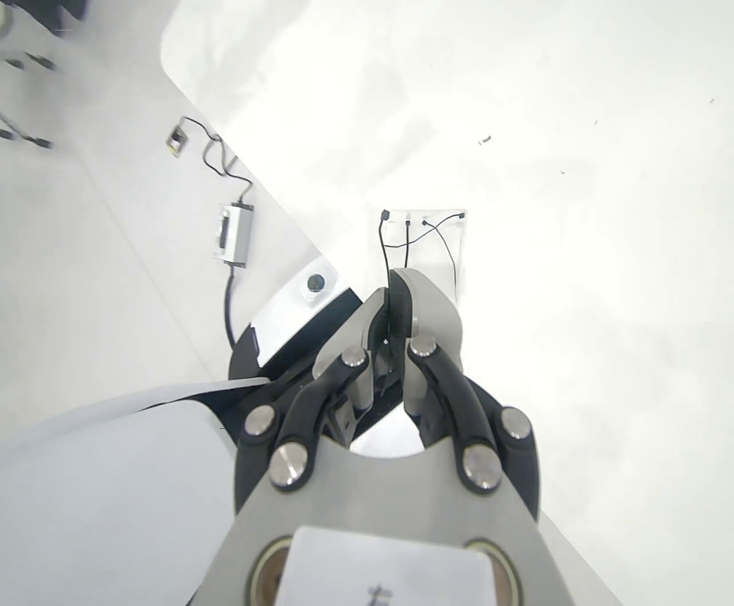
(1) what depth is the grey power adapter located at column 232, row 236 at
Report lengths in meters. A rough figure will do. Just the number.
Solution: 1.13
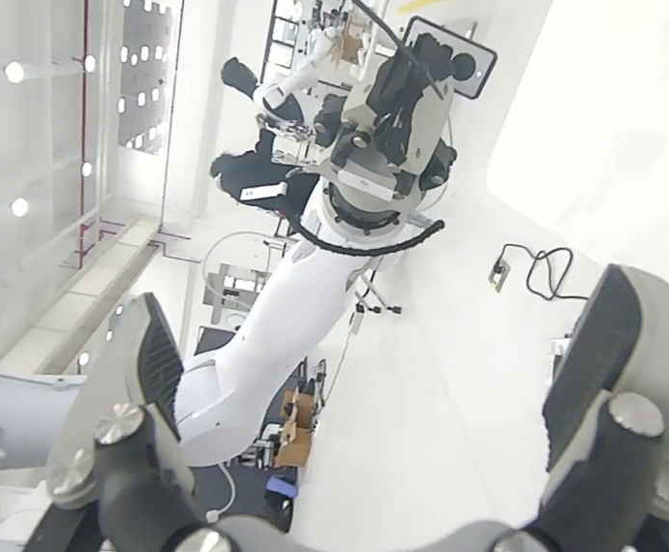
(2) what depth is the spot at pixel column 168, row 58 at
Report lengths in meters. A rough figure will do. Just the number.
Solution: 7.03
